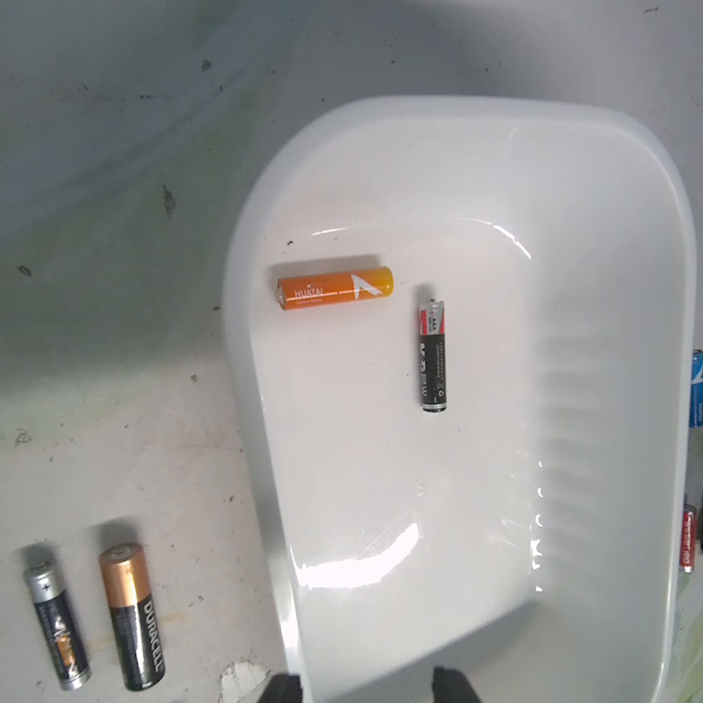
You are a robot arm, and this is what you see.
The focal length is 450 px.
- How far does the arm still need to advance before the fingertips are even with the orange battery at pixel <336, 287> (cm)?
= 10.4
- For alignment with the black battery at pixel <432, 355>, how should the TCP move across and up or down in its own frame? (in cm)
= 2.6 right; 2.5 up
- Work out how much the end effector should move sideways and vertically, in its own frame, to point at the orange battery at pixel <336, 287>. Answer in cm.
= 1.1 left; 5.3 up
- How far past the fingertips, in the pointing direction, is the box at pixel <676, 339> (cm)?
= 9.8
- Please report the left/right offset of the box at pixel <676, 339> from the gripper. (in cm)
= 11.3 right
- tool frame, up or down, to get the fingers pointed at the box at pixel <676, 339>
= up
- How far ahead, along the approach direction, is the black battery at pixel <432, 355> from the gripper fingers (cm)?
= 11.6
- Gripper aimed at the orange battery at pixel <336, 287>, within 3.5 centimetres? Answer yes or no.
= no
